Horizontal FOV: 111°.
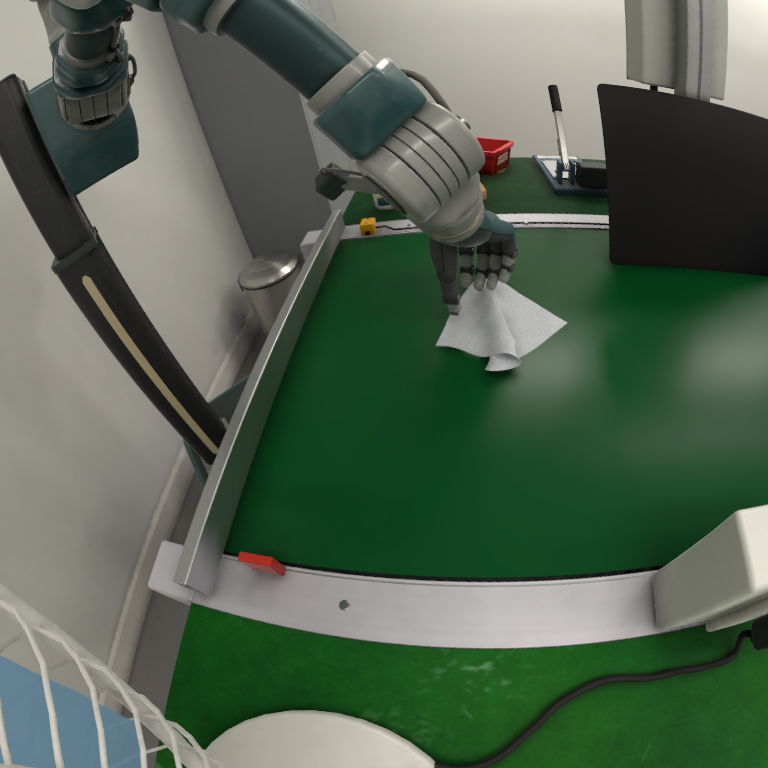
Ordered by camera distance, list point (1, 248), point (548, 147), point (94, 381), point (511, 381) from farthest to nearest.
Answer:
point (548, 147) > point (94, 381) > point (1, 248) > point (511, 381)

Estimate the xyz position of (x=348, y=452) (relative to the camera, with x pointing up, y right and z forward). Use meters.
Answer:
(-0.065, -0.033, 0.369)

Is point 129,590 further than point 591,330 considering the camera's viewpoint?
Yes

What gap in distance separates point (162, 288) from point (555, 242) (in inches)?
47.25

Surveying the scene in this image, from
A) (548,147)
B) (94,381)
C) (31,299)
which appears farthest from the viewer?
(548,147)

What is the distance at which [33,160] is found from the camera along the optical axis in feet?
1.295

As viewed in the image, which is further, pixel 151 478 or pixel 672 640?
pixel 151 478

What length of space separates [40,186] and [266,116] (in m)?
1.071

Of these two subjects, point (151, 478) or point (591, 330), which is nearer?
point (591, 330)

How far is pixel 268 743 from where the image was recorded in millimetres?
185

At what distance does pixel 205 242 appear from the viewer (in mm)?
1397

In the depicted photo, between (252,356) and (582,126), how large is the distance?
2.461 metres

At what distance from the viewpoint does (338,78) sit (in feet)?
0.613

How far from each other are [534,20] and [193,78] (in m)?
1.938

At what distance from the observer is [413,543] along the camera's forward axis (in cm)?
29.9

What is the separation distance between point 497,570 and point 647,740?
0.188 meters

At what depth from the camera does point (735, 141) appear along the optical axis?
357mm

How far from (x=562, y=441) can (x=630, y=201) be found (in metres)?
0.384

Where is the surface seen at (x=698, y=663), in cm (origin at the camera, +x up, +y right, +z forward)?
(-20.8, 23.4, 17.5)

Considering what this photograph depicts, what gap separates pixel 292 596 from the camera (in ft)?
0.923

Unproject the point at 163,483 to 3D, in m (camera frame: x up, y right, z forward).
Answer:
(-0.335, -0.742, 1.164)

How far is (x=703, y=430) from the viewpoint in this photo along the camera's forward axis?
0.991ft

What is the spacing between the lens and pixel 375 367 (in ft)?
1.435
